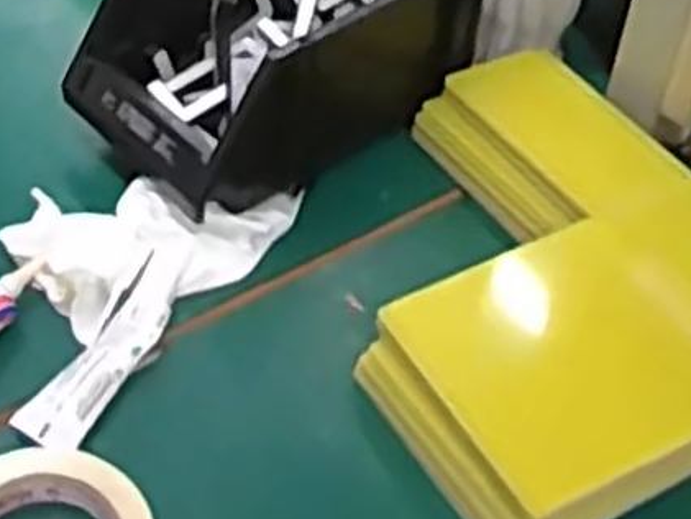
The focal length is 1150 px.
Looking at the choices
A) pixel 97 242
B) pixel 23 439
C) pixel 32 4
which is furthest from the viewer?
pixel 32 4

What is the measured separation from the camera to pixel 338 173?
757mm

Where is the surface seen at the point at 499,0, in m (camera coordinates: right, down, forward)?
(0.102, -0.174, 0.785)

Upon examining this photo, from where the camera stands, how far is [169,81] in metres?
0.762

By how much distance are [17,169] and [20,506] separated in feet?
0.839

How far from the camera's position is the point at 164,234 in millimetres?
687

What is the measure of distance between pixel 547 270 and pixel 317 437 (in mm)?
154

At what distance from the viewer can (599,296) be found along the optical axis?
2.097 feet

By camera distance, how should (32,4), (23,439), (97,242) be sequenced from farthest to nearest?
(32,4)
(97,242)
(23,439)

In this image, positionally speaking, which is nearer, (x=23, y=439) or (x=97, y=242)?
(x=23, y=439)

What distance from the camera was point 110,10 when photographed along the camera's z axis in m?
0.736

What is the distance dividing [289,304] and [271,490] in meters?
0.116

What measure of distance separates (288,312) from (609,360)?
0.578ft

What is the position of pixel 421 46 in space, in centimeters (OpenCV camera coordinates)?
(4.7, -13.7, 74.5)

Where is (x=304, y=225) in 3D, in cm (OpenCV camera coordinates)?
(-2.6, -2.1, 72.1)

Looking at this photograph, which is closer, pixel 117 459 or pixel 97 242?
pixel 117 459

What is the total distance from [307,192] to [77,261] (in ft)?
0.537

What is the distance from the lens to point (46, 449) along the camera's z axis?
0.584m

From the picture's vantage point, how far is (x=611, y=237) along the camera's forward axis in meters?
0.666

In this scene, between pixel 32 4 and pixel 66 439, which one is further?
pixel 32 4

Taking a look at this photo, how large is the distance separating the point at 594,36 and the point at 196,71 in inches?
10.63

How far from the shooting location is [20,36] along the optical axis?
882 mm

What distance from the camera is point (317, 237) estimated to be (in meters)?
0.716
